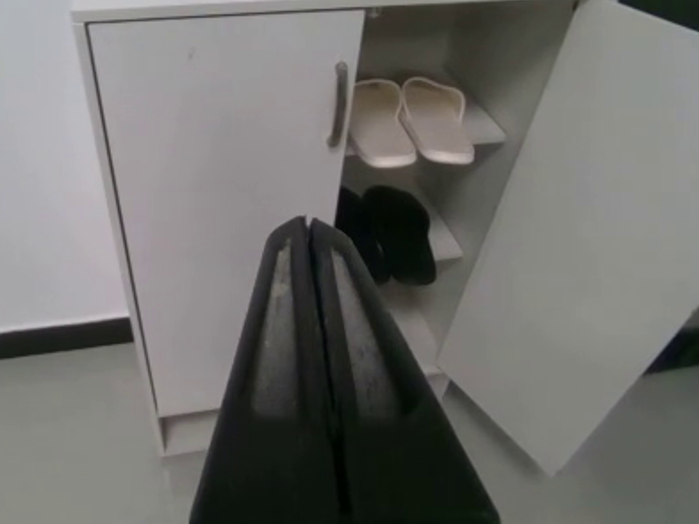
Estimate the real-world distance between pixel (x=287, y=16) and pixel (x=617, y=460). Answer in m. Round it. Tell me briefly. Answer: Straight-line distance, pixel (x=287, y=16) to pixel (x=617, y=460): 0.98m.
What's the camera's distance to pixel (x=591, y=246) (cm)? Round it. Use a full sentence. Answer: The distance from the camera to pixel (x=591, y=246) is 67cm.
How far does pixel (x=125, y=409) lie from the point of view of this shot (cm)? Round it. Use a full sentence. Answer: The distance between the lens and pixel (x=125, y=409) is 98cm.
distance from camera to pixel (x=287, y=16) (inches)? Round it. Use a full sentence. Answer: The depth of pixel (x=287, y=16) is 19in.
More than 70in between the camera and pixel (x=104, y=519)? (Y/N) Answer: N
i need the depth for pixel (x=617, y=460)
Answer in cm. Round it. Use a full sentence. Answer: Looking through the camera, pixel (x=617, y=460) is about 110cm away.
